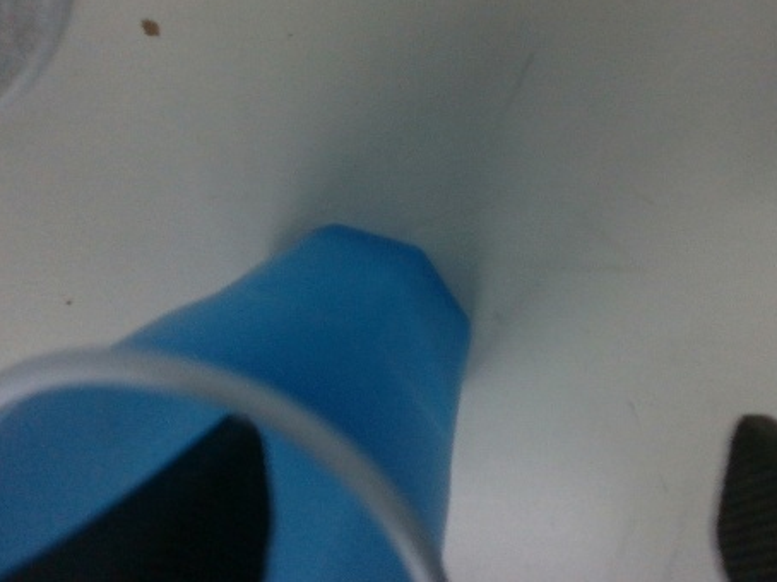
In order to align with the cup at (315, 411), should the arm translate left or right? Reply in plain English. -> Aligning the TCP with the cup at (315, 411) requires a shift to the left.
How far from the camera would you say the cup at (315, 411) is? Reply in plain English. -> The z-distance from the camera to the cup at (315, 411) is 118 millimeters.
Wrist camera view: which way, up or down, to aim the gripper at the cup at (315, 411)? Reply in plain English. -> In the gripper's camera frame, the direction toward the cup at (315, 411) is up.
